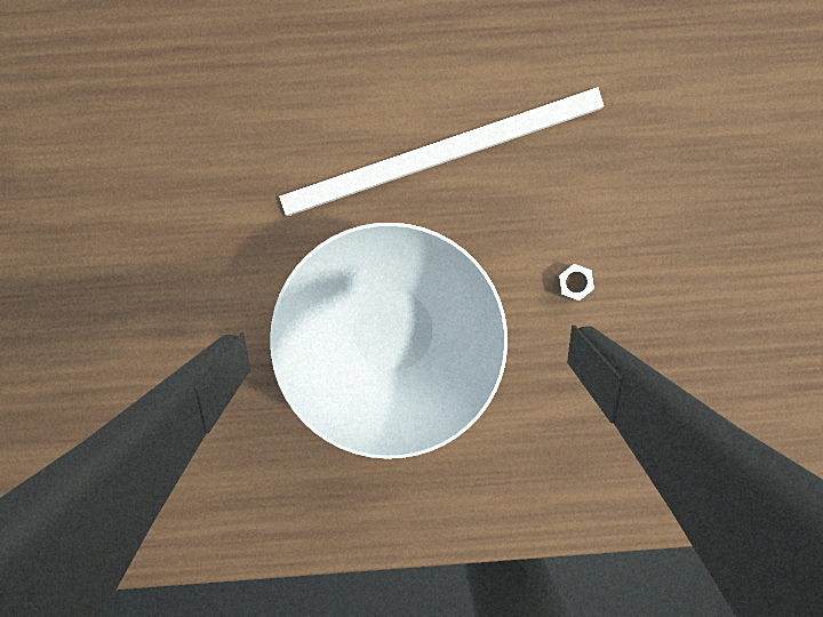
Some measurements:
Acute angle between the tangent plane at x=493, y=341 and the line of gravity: 16 deg
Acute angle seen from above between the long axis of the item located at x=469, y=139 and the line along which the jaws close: 17 deg
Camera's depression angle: 87 deg
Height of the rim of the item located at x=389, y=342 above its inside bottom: 0.055 m
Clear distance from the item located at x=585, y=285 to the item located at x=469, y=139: 0.083 m
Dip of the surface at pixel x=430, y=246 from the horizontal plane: 71 deg
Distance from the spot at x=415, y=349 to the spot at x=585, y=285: 0.109 m
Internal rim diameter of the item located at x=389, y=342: 0.112 m
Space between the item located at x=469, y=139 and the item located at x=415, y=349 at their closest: 0.044 m
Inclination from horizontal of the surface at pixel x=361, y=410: 57 deg
